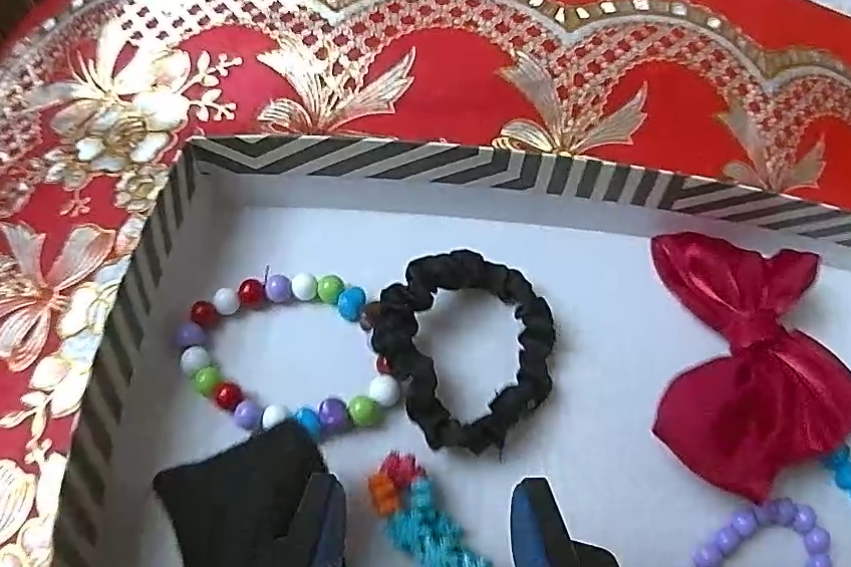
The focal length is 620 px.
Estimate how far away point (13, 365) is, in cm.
19.7
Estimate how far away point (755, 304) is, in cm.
20.2
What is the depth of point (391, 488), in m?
0.17
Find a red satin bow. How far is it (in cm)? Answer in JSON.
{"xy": [775, 402], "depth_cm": 18.1}
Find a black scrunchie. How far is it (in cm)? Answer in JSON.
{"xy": [452, 271], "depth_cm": 20.3}
